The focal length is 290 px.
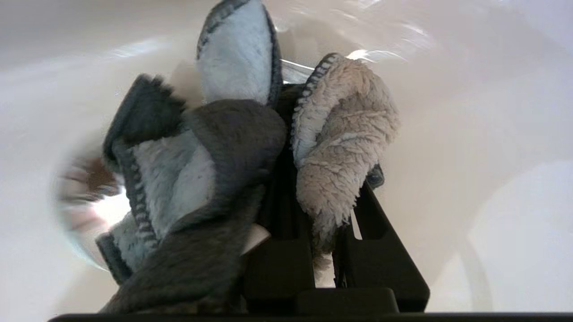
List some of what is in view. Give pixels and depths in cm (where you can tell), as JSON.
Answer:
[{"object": "towel", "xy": [344, 134]}, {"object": "glossy basin wall", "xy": [469, 134], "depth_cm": 12.8}]

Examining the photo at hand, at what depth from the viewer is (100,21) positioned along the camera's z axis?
0.129 metres

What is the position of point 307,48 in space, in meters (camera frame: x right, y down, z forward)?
(0.009, -0.053, 0.131)

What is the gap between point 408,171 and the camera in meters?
0.133

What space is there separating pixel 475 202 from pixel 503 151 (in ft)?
0.085

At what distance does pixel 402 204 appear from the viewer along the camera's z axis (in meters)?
0.133

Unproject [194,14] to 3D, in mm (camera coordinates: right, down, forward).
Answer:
(-41, -67, 127)

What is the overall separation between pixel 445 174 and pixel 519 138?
0.116 ft

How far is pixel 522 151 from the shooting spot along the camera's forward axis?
0.128m

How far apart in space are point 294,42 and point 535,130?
11.4 cm

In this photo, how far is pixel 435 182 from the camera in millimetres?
132

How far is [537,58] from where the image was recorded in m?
0.122

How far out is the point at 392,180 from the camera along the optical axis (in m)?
0.133

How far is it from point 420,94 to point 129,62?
13.2cm

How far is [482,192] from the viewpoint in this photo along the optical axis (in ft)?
0.435
